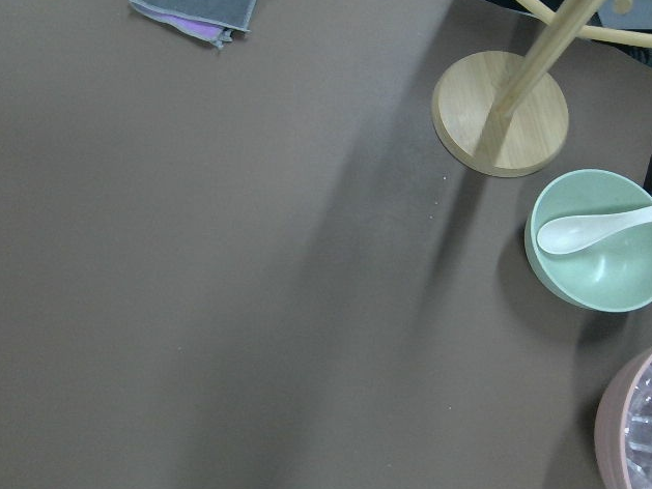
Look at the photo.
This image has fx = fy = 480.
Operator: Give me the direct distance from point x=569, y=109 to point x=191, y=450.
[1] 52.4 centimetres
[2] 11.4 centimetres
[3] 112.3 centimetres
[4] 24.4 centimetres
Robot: [1] 52.4 centimetres
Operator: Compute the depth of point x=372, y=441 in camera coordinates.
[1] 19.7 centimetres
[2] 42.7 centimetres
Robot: [2] 42.7 centimetres
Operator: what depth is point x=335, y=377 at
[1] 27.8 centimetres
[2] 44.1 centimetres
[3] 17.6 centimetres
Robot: [2] 44.1 centimetres
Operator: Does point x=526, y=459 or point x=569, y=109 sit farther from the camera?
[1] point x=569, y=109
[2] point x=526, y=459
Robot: [1] point x=569, y=109
